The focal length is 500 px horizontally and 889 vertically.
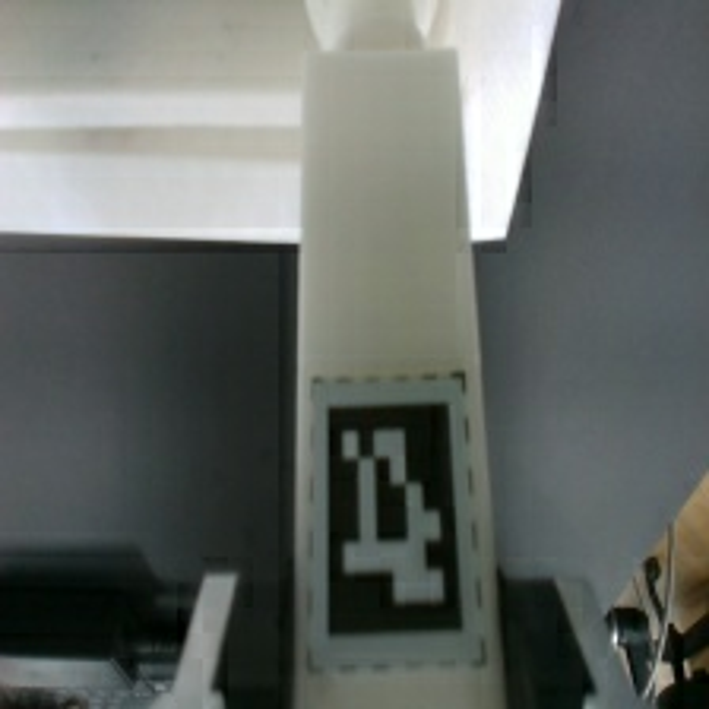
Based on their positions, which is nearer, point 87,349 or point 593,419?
point 87,349

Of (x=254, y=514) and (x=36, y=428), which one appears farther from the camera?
(x=254, y=514)

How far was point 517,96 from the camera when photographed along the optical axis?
13.8cm

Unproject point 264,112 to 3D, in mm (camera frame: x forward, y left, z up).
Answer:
(138, 26, 37)

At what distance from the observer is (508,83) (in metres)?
0.136

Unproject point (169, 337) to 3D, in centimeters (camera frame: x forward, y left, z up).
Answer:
(24.1, 9.1, 0.3)

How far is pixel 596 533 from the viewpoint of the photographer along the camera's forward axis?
0.346 m

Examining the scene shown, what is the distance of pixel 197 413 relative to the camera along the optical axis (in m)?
0.274

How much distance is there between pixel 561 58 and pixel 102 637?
397 millimetres

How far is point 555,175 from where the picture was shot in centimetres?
19.1

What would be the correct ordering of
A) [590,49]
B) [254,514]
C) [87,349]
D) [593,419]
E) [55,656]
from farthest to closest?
[55,656], [254,514], [593,419], [87,349], [590,49]

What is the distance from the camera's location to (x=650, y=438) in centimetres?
28.5

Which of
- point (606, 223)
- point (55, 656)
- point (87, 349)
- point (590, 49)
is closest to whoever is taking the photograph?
point (590, 49)

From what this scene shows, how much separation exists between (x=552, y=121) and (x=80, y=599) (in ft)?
1.311

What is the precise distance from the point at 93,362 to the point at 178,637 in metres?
0.235

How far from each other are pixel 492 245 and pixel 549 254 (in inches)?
0.98

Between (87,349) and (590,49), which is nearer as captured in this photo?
(590,49)

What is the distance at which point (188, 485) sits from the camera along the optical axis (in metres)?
0.315

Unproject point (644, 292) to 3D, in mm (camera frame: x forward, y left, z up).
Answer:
(224, -127, 14)

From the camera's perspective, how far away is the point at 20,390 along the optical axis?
0.263m

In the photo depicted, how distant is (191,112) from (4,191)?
0.213ft

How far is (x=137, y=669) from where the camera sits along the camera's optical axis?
1.423ft

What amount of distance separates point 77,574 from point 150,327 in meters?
0.215
